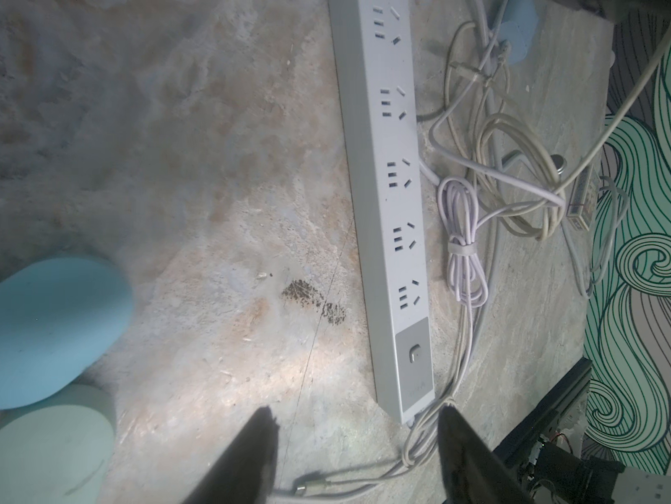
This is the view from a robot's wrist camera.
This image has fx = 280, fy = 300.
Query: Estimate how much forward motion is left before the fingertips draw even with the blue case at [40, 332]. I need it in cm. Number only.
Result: 2.3
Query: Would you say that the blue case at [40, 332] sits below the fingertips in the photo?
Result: no
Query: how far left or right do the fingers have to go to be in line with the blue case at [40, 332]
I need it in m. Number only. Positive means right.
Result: -0.122
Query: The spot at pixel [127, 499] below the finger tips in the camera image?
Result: yes
